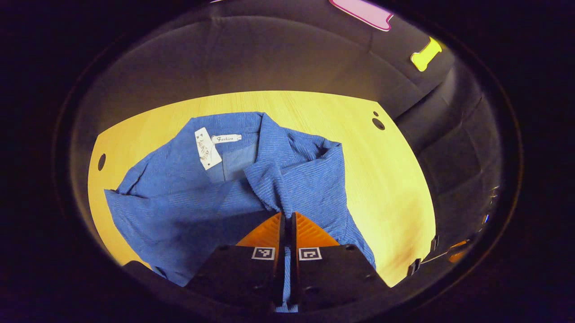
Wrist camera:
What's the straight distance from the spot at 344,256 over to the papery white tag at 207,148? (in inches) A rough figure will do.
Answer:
Around 9 in
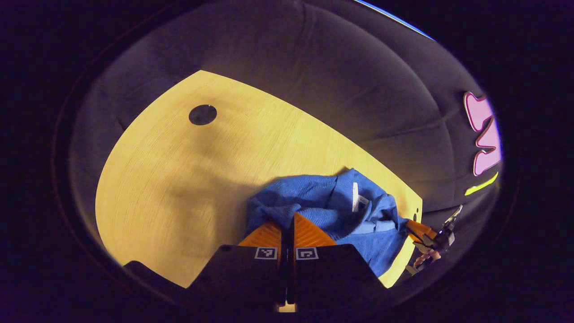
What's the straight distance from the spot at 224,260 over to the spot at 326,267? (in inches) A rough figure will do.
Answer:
Around 2 in
